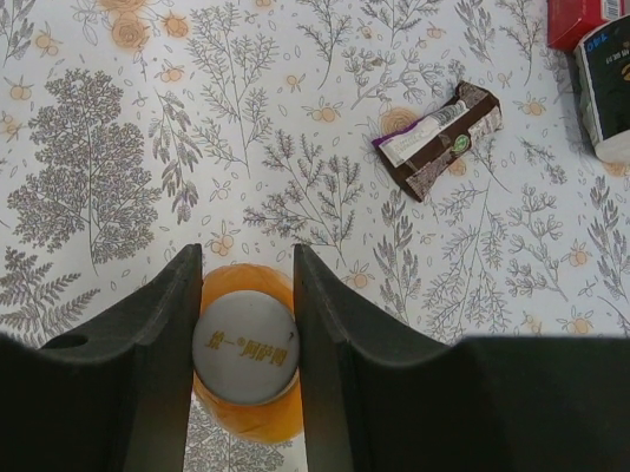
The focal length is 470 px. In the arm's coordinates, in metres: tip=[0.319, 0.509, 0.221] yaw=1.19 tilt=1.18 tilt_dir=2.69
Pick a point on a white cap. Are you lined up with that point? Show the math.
White cap: at (243, 348)
Going straight down, the gripper lands at: (206, 301)
Error right in the image ≈ -0.005 m (measured in the arm's xy plane; from this camera angle, the point appears right of the landing spot)
Error up in the image ≈ -0.029 m
Image right, in the arm's axes = (cos(yaw), sin(yaw)) = (cos(1.19), sin(1.19)) = (0.372, 0.928)
Image up, in the arm's axes = (-sin(yaw), cos(yaw)) = (-0.928, 0.372)
Move = error right × image right + error up × image up = -0.005 × (0.372, 0.928) + (-0.029) × (-0.928, 0.372) = (0.025, -0.015) m
Target = tip + move = (0.319, 0.509) + (0.025, -0.015) = (0.344, 0.494) m
Distance to move = √(0.025² + (-0.015)²) = 0.029 m
Lined up (within 0.02 m)? 0.029 ≥ 0.02, so no
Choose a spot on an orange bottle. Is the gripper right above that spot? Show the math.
Orange bottle: at (255, 425)
Going straight down, the gripper lands at: (206, 301)
Error right in the image ≈ 0.001 m
Error up in the image ≈ -0.049 m
Image right, in the arm's axes = (cos(yaw), sin(yaw)) = (cos(1.19), sin(1.19)) = (0.372, 0.928)
Image up, in the arm's axes = (-sin(yaw), cos(yaw)) = (-0.928, 0.372)
Move = error right × image right + error up × image up = 0.001 × (0.372, 0.928) + (-0.049) × (-0.928, 0.372) = (0.046, -0.017) m
Target = tip + move = (0.319, 0.509) + (0.046, -0.017) = (0.365, 0.492) m
Distance to move = √(0.046² + (-0.017)²) = 0.049 m
Lined up (within 0.02 m)? 0.049 ≥ 0.02, so no
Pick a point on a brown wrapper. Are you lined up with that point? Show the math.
Brown wrapper: at (435, 139)
Going straight down, the gripper lands at: (206, 301)
Error right in the image ≈ 0.179 m
Error up in the image ≈ 0.128 m
Image right, in the arm's axes = (cos(yaw), sin(yaw)) = (cos(1.19), sin(1.19)) = (0.372, 0.928)
Image up, in the arm's axes = (-sin(yaw), cos(yaw)) = (-0.928, 0.372)
Move = error right × image right + error up × image up = 0.179 × (0.372, 0.928) + 0.128 × (-0.928, 0.372) = (-0.052, 0.214) m
Target = tip + move = (0.319, 0.509) + (-0.052, 0.214) = (0.267, 0.723) m
Distance to move = √((-0.052)² + 0.214²) = 0.220 m
Lined up (within 0.02 m)? 0.220 ≥ 0.02, so no
